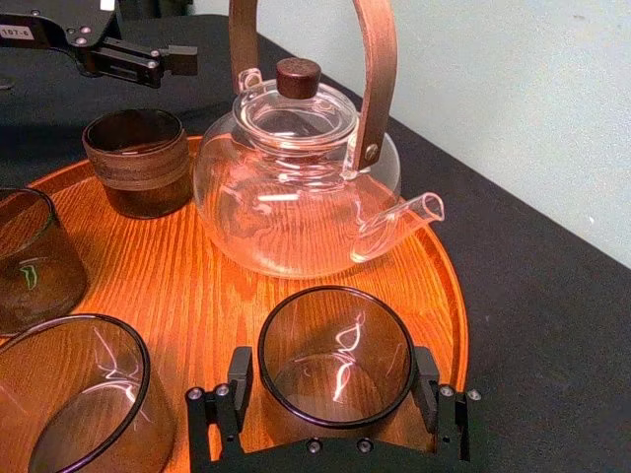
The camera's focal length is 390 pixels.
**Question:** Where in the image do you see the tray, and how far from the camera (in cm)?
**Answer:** <198, 297>, 25.1 centimetres

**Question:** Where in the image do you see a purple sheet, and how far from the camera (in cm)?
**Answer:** No purple sheet in this image.

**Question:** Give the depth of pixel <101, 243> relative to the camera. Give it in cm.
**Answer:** 27.9 centimetres.

